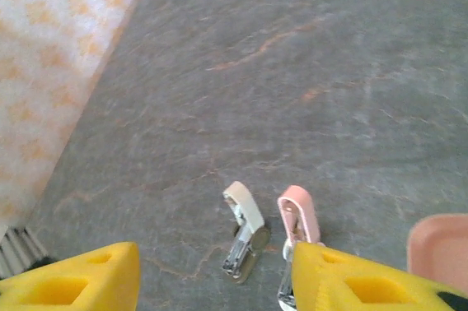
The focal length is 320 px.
- fingertips → the tray at (446, 250): 217 mm.
